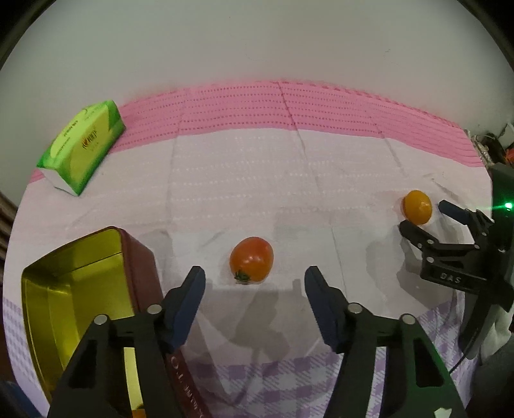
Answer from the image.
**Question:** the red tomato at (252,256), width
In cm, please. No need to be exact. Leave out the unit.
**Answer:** 3

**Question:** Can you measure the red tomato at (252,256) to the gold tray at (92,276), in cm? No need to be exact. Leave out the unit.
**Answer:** 16

